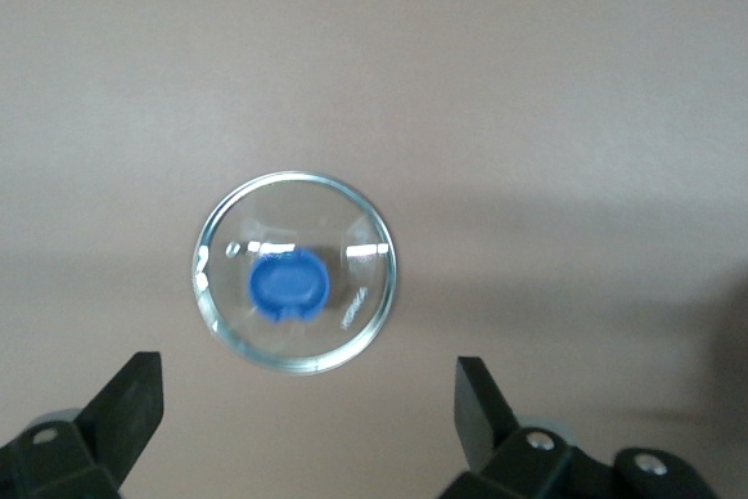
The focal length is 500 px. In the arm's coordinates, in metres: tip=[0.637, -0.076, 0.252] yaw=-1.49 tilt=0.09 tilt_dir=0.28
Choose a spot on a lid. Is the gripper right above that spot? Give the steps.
Lid: at (294, 264)
Spot straight below the gripper: (334, 267)
Error right in the picture ≈ -0.027 m
Error up in the picture ≈ 0.011 m
Picture right, in the arm's axes = (cos(yaw), sin(yaw)) = (cos(-1.49), sin(-1.49)) = (0.081, -0.997)
Picture up, in the arm's axes = (-sin(yaw), cos(yaw)) = (0.997, 0.081)
Move = error right · picture right + error up · picture up = -0.027 · (0.081, -0.997) + 0.011 · (0.997, 0.081) = (0.009, 0.028) m
New position = tip + move = (0.637, -0.076) + (0.009, 0.028) = (0.646, -0.048) m
Distance to move = √(0.009² + 0.028²) = 0.029 m
Lined up (within 0.02 m)? 0.029 ≥ 0.02, so no
